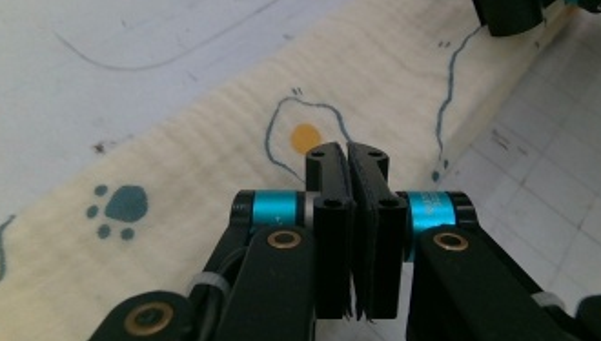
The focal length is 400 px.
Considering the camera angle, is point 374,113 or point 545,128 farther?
point 545,128

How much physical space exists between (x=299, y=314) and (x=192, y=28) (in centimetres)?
13.7

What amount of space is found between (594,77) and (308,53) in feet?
0.461

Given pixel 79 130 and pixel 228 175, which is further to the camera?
pixel 79 130

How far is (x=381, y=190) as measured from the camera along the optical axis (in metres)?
0.077

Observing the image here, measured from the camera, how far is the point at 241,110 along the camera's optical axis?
0.380ft

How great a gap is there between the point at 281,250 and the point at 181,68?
0.348ft

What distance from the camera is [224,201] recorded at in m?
0.107

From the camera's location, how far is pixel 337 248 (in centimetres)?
7.4

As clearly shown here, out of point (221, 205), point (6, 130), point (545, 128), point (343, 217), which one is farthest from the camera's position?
point (545, 128)

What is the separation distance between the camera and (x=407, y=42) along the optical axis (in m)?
0.142

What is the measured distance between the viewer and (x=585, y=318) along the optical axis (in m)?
0.053

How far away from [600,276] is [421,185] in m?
0.071

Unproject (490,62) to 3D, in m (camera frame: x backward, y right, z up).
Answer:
(-0.139, 0.068, 0.038)

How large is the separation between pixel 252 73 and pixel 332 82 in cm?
2.6

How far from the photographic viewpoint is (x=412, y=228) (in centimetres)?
7.5

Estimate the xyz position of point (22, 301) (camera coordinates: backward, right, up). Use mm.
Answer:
(-78, -55, -26)

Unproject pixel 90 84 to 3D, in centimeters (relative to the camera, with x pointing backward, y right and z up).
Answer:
(-13.9, -7.4, 3.0)

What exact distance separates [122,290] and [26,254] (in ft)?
0.070

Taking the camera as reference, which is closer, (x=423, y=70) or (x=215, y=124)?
(x=215, y=124)

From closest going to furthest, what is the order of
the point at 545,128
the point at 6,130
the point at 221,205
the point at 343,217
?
the point at 343,217 < the point at 221,205 < the point at 6,130 < the point at 545,128

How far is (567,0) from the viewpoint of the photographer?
11.7cm

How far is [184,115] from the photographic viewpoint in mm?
112
